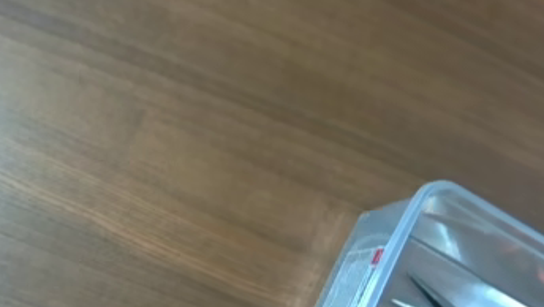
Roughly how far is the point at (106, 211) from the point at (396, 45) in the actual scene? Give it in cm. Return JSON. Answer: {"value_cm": 28.7}
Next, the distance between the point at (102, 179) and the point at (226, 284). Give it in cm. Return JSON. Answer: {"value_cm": 12.4}
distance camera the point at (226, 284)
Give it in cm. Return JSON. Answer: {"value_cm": 38.6}
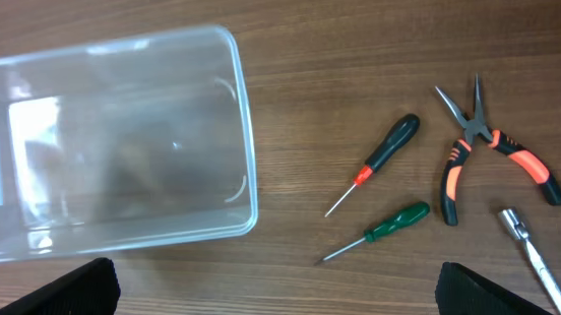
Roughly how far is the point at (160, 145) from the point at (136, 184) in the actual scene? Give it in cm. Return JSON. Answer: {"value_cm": 6.0}
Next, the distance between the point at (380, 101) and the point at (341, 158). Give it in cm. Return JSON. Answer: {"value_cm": 8.1}
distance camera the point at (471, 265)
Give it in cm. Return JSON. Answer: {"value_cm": 34.1}
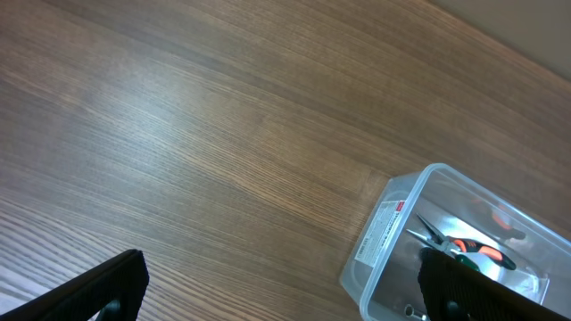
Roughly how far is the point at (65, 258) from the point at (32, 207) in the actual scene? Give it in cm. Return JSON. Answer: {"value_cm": 7.0}
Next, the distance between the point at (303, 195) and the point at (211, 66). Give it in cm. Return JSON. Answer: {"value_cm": 20.9}
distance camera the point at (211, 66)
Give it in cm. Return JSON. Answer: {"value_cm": 38.1}
